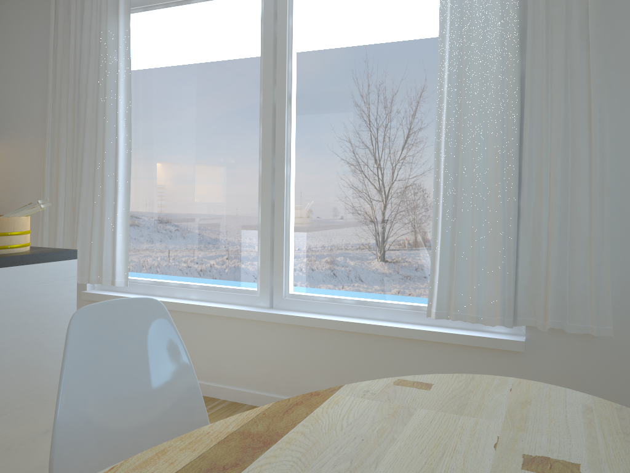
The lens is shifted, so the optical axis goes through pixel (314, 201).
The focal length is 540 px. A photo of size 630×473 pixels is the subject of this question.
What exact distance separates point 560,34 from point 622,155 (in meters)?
0.59

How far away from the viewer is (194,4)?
3383 mm

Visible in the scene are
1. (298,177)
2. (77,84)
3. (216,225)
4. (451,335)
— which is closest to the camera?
(451,335)

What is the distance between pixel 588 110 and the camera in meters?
2.35

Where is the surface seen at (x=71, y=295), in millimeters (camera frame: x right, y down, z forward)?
(-998, 382, 2234)

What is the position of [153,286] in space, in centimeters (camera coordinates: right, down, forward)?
(-103, 53, 347)

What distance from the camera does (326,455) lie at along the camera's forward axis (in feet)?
3.11

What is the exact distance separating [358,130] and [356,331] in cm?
106

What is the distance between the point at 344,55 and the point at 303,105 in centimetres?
36

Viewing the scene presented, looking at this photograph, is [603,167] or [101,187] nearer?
[603,167]

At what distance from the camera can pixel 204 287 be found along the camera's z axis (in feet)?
10.9

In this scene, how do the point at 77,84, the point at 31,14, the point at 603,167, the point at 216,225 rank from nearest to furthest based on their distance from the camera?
the point at 603,167, the point at 216,225, the point at 77,84, the point at 31,14

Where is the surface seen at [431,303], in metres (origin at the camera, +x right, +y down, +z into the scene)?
(0.56, 0.49, 2.63)

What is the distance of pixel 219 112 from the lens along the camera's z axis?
3.31m

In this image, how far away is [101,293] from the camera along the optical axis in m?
3.52

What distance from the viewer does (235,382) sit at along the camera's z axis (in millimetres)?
3144

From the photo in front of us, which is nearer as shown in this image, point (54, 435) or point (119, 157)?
point (54, 435)

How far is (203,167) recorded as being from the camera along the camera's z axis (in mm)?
3351

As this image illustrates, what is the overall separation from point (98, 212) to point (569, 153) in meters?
2.72

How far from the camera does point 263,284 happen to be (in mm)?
3139

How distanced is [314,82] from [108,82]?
4.48ft

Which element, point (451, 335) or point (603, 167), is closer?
point (603, 167)

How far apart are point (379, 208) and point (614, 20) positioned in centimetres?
136
